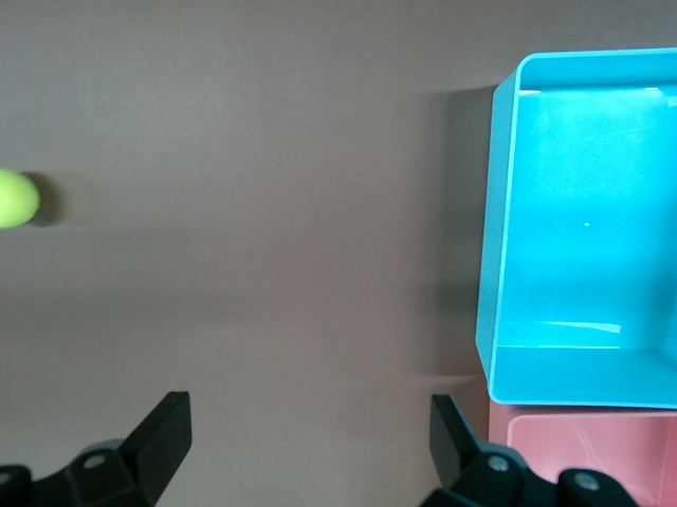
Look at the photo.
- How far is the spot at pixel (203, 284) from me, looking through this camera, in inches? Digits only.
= 19.5
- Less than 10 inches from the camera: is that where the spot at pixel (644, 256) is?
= No.
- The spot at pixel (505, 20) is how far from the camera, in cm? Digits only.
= 39.6
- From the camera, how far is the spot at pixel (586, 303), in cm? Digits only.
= 47.1
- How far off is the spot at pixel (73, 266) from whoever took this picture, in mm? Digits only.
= 499
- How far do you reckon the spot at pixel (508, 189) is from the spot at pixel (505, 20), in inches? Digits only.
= 7.0
